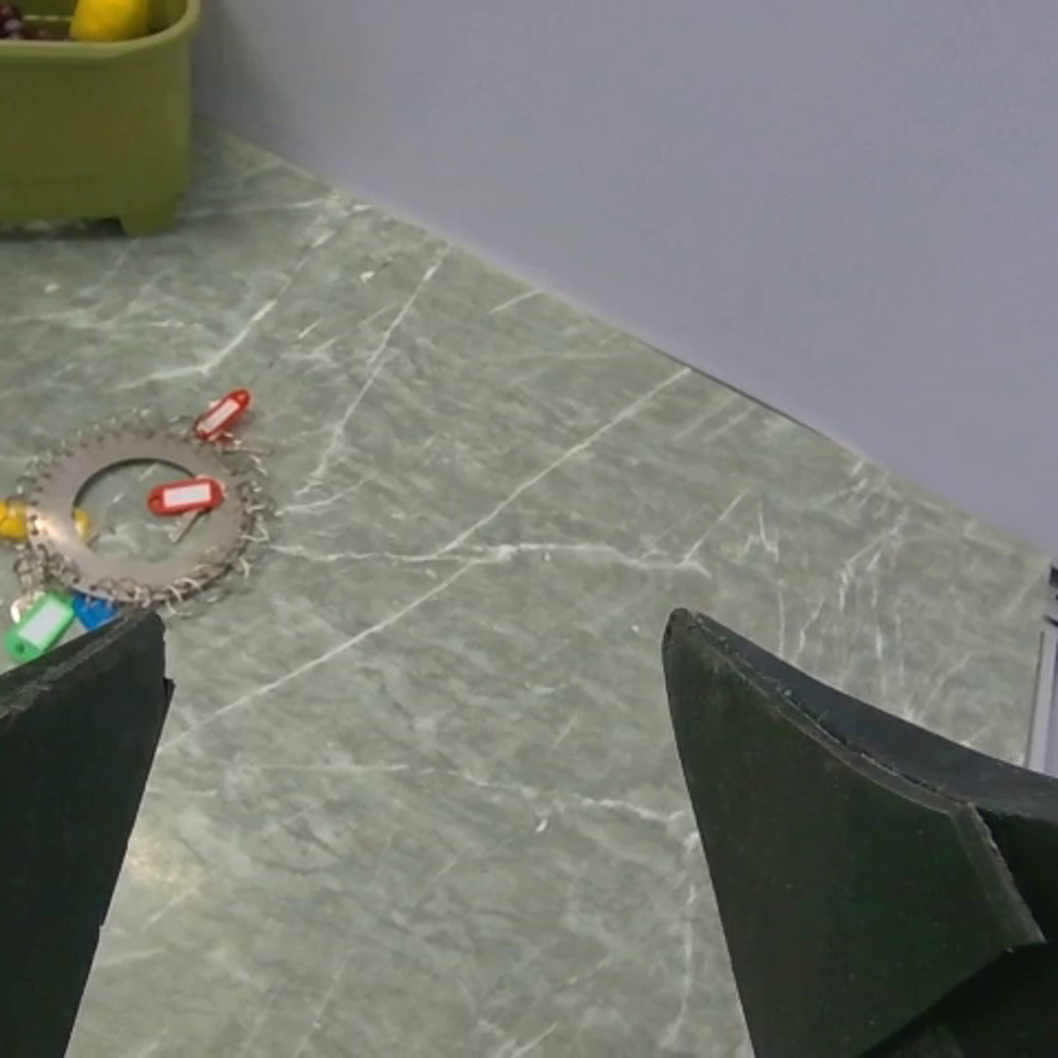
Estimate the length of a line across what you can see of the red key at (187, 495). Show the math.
Real span: about 5.0 cm
Opposite edges: (147, 501), (224, 490)
Span in the image = sqrt((224 - 147)^2 + (501 - 490)^2) = 78 px
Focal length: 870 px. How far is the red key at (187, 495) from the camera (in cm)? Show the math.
Depth = focal length * real span / span in the image = 870 * 5.0 / 78 = 55.8 cm
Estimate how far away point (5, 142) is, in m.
0.617
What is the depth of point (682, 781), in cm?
52.1
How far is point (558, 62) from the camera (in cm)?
64.3
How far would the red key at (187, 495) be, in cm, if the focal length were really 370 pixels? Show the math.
Depth = focal length * real span / span in the image = 370 * 5.0 / 78 = 23.7 cm
